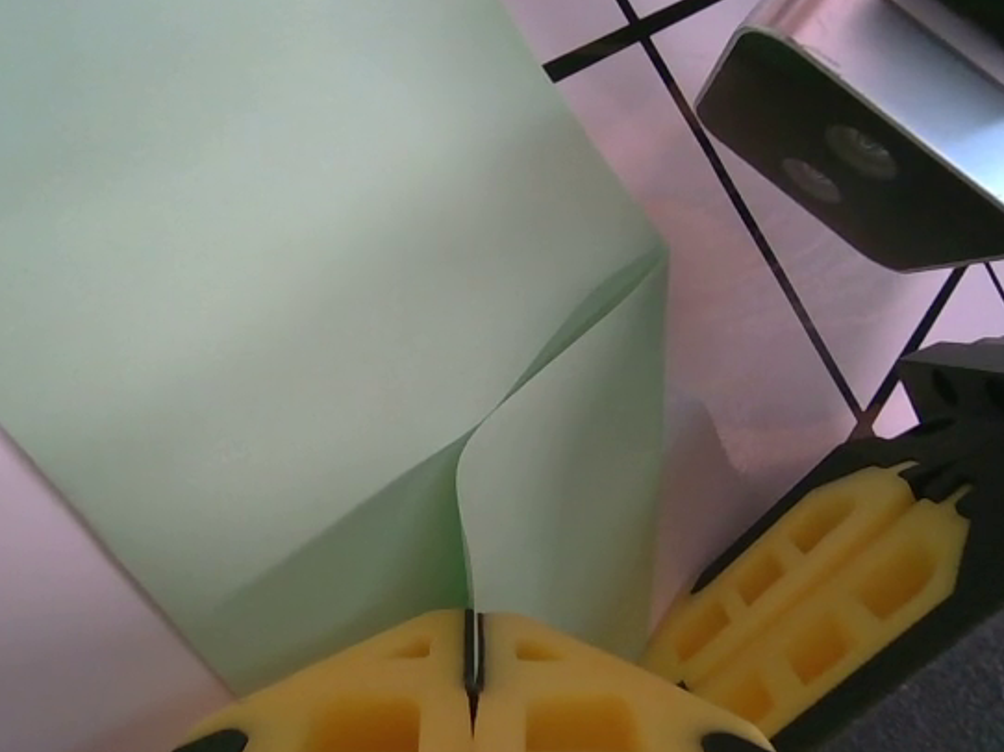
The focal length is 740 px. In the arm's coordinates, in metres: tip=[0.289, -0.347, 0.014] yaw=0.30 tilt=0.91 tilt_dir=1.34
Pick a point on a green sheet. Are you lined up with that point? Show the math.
Green sheet: at (251, 217)
Where the gripper would land if it went straight down: (449, 648)
Gap right in the picture ≈ -0.032 m
Gap up in the picture ≈ 0.054 m
Picture right, in the arm's axes = (cos(yaw), sin(yaw)) = (cos(0.30), sin(0.30)) = (0.955, 0.296)
Picture up, in the arm's axes = (-sin(yaw), cos(yaw)) = (-0.296, 0.955)
Move = gap right × picture right + gap up × picture up = -0.032 × (0.955, 0.296) + 0.054 × (-0.296, 0.955) = (-0.047, 0.042) m
New position = tip + move = (0.289, -0.347) + (-0.047, 0.042) = (0.242, -0.305) m
Length of the move = √((-0.047)² + 0.042²) = 0.063 m
Lined up (within 0.02 m)? 0.063 ≥ 0.02, so no
